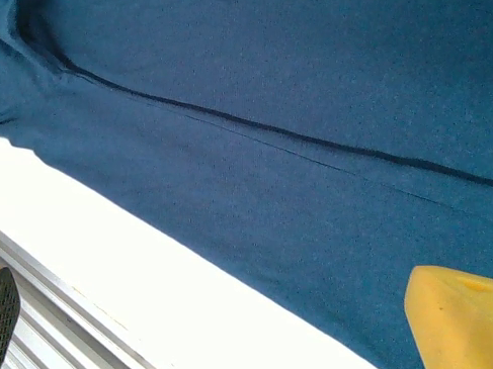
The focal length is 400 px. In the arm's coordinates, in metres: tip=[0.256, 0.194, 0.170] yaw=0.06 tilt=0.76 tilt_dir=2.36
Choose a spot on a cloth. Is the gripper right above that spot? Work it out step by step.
Cloth: pixel (270, 41)
Going straight down, the gripper lands at: (359, 219)
Offset right in the picture: about -0.049 m
Offset up in the picture: about 0.111 m
Picture right, in the arm's axes = (cos(yaw), sin(yaw)) = (cos(0.06), sin(0.06)) = (0.998, 0.060)
Picture up, in the arm's axes = (-sin(yaw), cos(yaw)) = (-0.060, 0.998)
Move = offset right * picture right + offset up * picture up = -0.049 * (0.998, 0.060) + 0.111 * (-0.060, 0.998) = (-0.056, 0.108) m
Target = tip + move = (0.256, 0.194) + (-0.056, 0.108) = (0.200, 0.302) m
Length of the move = sqrt((-0.056)^2 + 0.108^2) = 0.122 m
Lined up (within 0.02 m)? 0.122 >= 0.02, so no
